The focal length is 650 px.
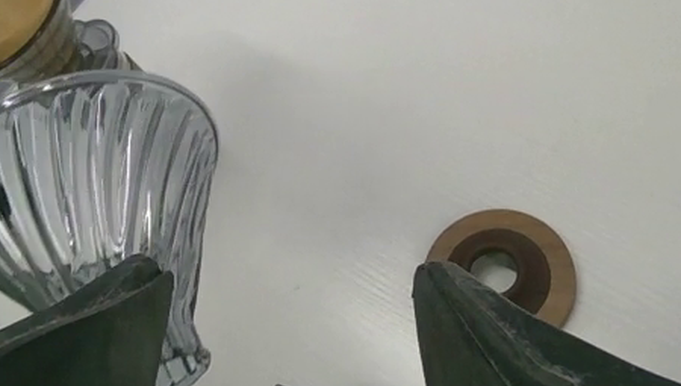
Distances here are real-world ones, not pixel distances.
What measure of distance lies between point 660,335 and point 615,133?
0.143m

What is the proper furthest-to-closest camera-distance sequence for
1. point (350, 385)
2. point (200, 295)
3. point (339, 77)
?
point (339, 77)
point (200, 295)
point (350, 385)

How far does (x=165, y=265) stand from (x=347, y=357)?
0.941 feet

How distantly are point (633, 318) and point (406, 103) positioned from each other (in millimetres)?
233

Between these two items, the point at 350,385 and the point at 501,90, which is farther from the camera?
the point at 501,90

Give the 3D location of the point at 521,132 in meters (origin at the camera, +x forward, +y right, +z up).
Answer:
(0.495, 0.134, 0.045)

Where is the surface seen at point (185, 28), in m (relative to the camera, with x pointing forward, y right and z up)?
(0.671, -0.163, 0.172)

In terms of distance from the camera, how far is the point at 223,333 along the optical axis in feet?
1.667

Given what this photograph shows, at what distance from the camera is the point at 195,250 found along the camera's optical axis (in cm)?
21.8

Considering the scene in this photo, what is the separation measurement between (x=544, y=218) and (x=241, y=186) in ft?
0.816

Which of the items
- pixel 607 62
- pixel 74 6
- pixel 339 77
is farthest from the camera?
pixel 74 6

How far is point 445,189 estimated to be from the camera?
49.5 centimetres

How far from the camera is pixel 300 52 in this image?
0.602 meters

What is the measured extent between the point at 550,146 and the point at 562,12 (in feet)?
0.395

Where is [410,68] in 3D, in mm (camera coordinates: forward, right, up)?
(552, 58, 104)

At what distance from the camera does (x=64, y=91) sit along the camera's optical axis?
0.652 feet

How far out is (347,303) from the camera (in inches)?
19.07

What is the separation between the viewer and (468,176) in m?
0.495

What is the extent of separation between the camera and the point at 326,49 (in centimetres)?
59.4

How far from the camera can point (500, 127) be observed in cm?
50.2

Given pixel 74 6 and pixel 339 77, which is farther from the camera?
pixel 74 6

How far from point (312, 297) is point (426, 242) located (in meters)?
0.095

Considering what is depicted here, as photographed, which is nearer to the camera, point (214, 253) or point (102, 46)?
point (102, 46)
